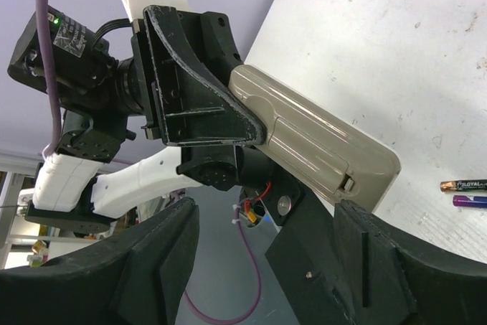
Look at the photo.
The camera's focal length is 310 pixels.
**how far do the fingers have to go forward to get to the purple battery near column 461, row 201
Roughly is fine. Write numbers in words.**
Seven centimetres

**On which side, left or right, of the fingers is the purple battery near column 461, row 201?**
Right

